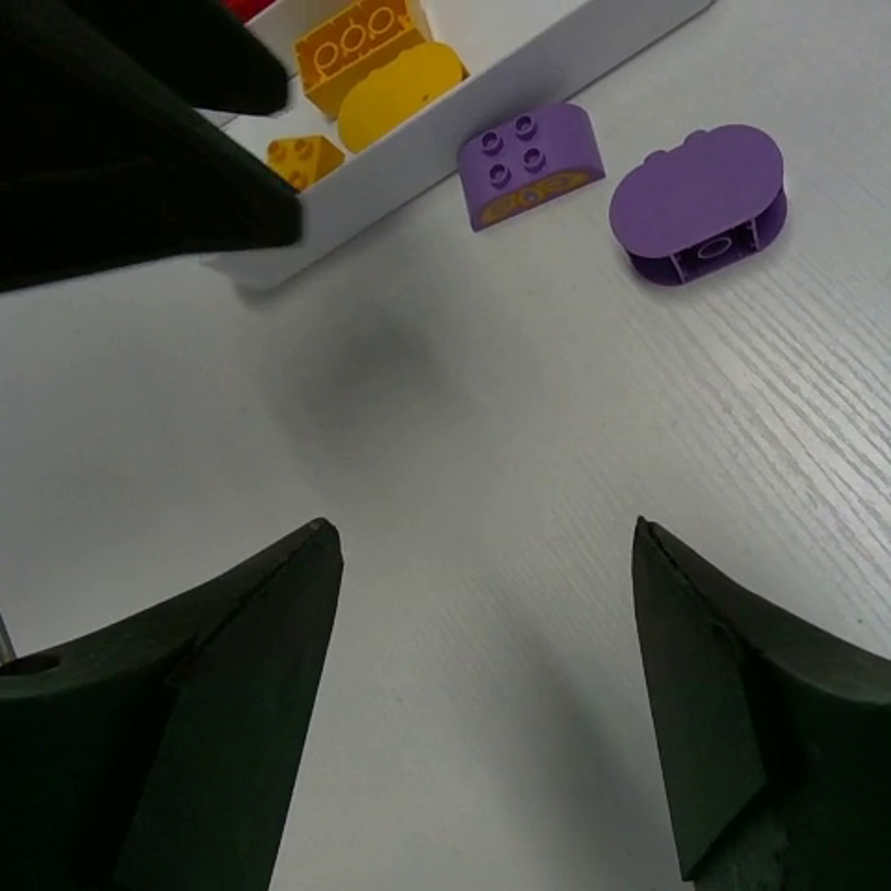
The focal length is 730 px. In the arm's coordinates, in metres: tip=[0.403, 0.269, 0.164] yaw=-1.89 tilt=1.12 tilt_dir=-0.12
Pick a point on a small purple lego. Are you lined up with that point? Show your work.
Small purple lego: at (704, 205)
Spot straight below the gripper: (637, 567)
Error right in the image ≈ 0.035 m
Error up in the image ≈ 0.126 m
Image right, in the arm's axes = (cos(yaw), sin(yaw)) = (cos(-1.89), sin(-1.89)) = (-0.314, -0.949)
Image up, in the arm's axes = (-sin(yaw), cos(yaw)) = (0.949, -0.314)
Move = error right × image right + error up × image up = 0.035 × (-0.314, -0.949) + 0.126 × (0.949, -0.314) = (0.109, -0.073) m
New position = tip + move = (0.403, 0.269) + (0.109, -0.073) = (0.512, 0.196) m
Length of the move = √(0.109² + (-0.073)²) = 0.131 m
Lined up (within 0.02 m)? 0.131 ≥ 0.02, so no
